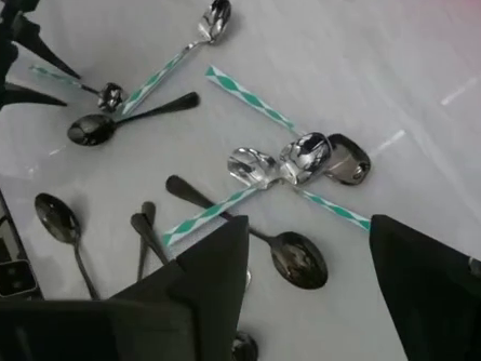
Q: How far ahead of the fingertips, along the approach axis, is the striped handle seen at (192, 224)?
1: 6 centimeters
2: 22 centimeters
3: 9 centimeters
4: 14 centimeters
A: 2
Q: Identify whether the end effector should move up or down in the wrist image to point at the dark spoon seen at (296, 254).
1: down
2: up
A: 1
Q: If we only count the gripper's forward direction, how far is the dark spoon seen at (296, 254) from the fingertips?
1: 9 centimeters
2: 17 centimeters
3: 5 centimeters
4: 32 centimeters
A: 2
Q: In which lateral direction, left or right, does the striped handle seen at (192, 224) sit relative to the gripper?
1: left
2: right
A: 1
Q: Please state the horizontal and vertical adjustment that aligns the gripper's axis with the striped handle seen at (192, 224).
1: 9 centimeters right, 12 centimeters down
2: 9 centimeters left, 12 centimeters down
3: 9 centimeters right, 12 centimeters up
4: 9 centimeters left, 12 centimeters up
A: 2
